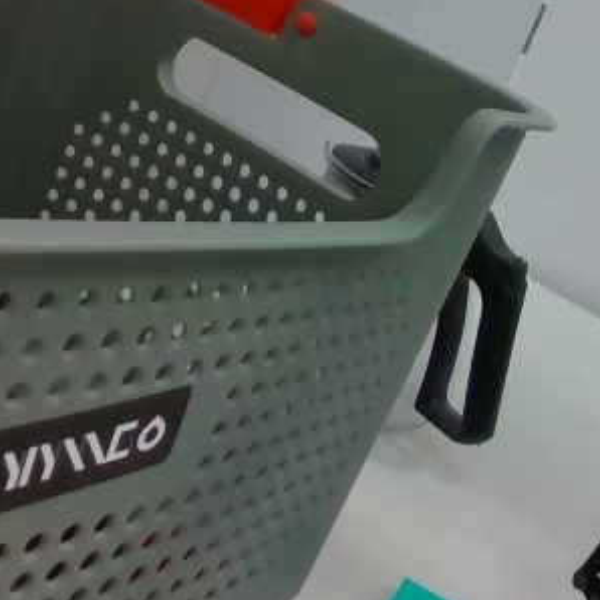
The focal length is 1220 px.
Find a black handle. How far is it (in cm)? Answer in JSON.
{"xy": [492, 266], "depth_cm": 55.8}
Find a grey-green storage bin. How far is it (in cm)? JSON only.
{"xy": [89, 435], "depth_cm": 26.8}
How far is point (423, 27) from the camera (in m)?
0.83
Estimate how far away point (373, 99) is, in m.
0.45
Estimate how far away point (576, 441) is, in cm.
70.0
